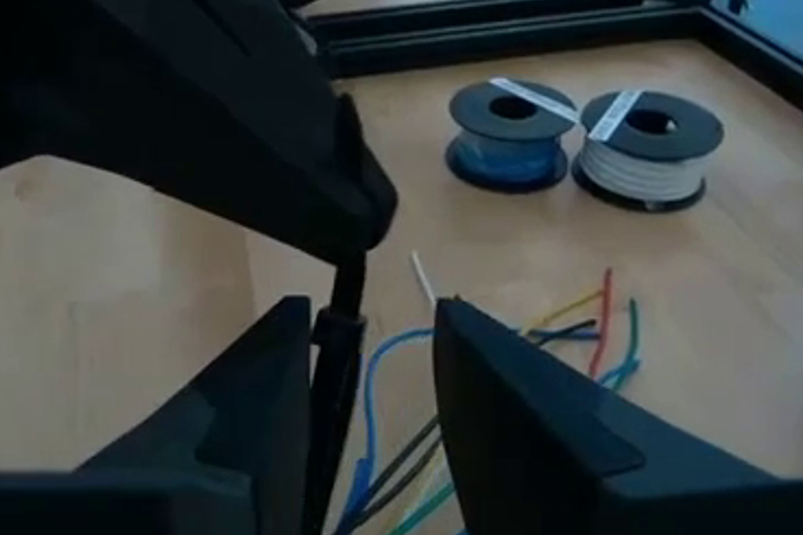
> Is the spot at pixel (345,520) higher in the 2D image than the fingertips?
No.
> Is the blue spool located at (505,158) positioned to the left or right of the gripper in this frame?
The blue spool located at (505,158)? right.
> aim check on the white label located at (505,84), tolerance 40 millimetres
no
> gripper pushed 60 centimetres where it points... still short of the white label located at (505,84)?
no
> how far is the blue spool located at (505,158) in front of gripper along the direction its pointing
26.5 centimetres forward.
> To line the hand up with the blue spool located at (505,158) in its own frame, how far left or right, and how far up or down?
Go 9.5 centimetres right and 5.2 centimetres down.
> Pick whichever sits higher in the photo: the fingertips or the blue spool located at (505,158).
In the photo, the blue spool located at (505,158) appears higher than the fingertips.
